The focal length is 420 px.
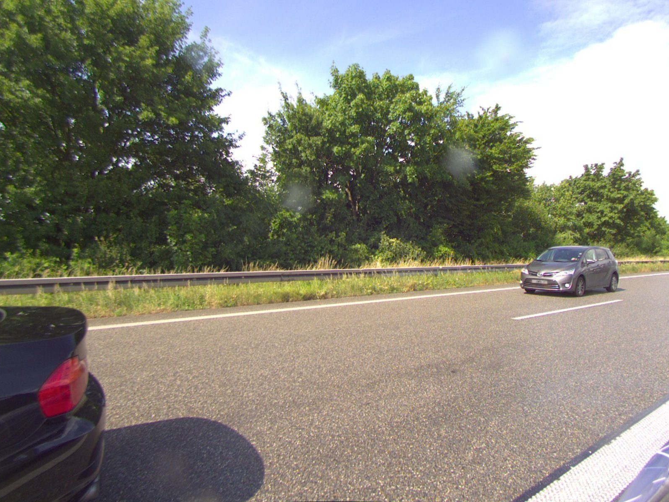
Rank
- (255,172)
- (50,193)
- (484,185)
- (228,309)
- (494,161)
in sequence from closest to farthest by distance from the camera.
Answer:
(228,309)
(50,193)
(255,172)
(484,185)
(494,161)

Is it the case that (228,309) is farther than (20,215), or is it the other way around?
(20,215)

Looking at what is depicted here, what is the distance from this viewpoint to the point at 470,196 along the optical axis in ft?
76.8

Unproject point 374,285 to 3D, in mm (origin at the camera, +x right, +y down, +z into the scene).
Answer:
(1290, 1084, 13403)

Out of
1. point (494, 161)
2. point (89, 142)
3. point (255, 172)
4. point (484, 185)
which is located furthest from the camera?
point (494, 161)

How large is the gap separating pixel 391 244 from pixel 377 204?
194cm

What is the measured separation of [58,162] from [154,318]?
7.75 m

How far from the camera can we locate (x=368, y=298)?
38.7 ft

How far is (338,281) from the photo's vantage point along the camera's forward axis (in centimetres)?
1331

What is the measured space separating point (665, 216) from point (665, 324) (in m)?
65.9

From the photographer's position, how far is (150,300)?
9.62 meters

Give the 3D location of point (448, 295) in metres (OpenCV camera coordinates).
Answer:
(3.47, 1.30, 12.64)

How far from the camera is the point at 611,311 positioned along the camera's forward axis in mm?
9652

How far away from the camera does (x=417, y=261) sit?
734 inches

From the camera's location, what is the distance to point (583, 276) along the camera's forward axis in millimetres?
13017

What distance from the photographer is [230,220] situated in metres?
15.3

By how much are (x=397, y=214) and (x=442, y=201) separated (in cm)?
257

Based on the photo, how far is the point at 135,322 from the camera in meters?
7.83

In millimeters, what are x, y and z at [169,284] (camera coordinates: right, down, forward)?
(-4027, 779, 10170)

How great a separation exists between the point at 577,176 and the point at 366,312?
39813 mm

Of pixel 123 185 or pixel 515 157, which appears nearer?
pixel 123 185

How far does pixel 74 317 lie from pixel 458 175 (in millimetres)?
17962

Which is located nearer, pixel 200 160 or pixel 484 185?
pixel 200 160
